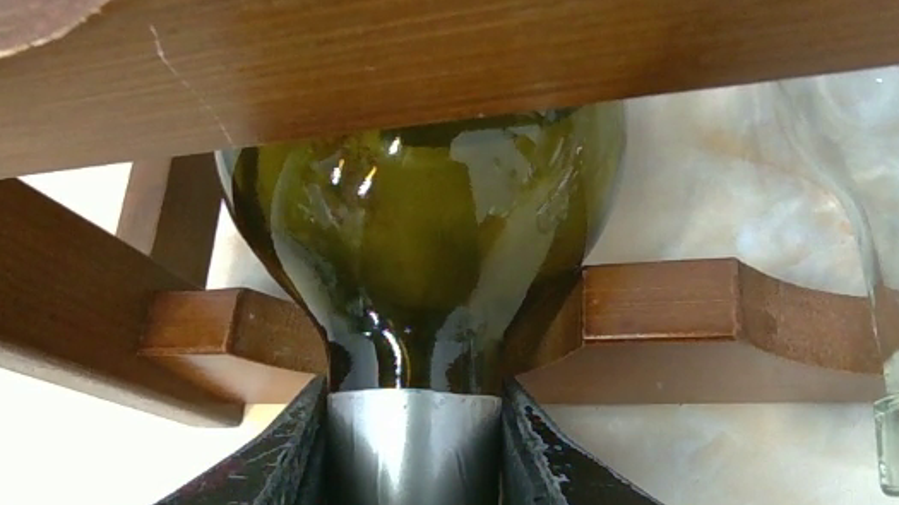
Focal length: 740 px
How far must the fingertips go to be at the dark green bottle? Tell me briefly. -> The fingertips are 5.8 centimeters from the dark green bottle.
